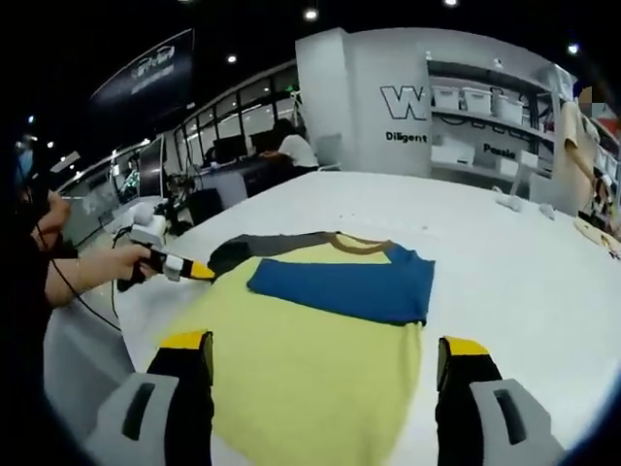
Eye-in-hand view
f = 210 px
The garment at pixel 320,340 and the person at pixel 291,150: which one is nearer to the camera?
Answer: The garment
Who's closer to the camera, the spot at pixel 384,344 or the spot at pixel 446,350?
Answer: The spot at pixel 446,350
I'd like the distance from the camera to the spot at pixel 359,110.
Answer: ~224.8 centimeters
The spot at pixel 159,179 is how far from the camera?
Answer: ~52.1 centimeters
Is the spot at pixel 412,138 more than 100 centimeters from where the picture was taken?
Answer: Yes
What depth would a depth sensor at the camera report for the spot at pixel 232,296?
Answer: ~32.2 centimeters
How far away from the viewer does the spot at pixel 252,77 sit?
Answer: ~284.5 centimeters
